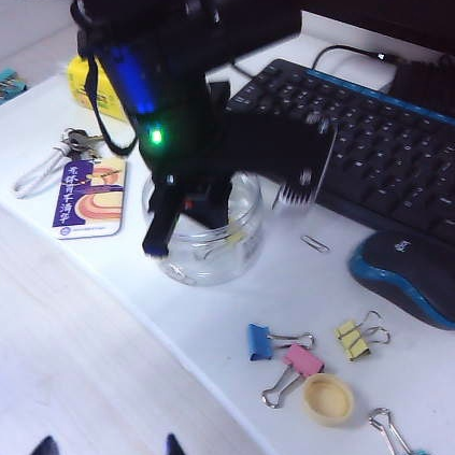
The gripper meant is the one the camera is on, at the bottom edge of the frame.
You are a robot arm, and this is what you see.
(1) Along the approach direction, how far must the gripper still advance to reach the mouse located at (423,276) in cm? No need to be exact.
Solution: 23
(2) Relative to my fingertips, how far to the side is the mouse located at (423,276) in cm? No need to be exact. Use signs: + is right.
Solution: 19
